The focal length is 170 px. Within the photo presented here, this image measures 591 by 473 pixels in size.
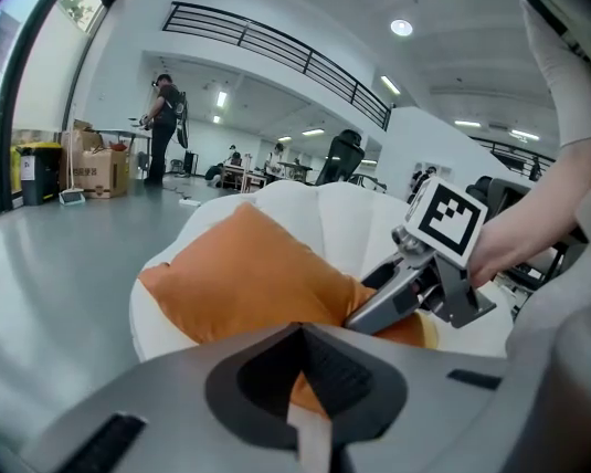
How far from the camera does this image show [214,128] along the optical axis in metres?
5.84

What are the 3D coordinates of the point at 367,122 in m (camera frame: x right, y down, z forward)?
(2.080, -3.407, 4.140)

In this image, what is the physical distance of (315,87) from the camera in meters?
3.19

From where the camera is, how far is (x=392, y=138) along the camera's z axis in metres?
3.94

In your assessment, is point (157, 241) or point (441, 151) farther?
point (441, 151)

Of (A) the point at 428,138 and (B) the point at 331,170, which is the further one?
(A) the point at 428,138

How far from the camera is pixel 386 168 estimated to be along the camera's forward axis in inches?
161.75

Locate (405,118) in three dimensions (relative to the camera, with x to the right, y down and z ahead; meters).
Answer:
(3.045, -3.345, 3.578)

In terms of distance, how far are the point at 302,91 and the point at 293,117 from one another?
1.28 metres

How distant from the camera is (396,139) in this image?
12.624 ft

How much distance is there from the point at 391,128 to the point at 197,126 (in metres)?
7.00

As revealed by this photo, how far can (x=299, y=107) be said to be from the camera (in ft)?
11.92

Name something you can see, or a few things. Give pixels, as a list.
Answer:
- orange pillow (250,281)

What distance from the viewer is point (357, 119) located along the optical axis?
3.96 meters

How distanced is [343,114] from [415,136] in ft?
6.57

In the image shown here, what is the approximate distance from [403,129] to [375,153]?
1375 millimetres

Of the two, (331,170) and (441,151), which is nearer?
(331,170)

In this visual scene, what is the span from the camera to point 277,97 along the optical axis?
10.744 feet
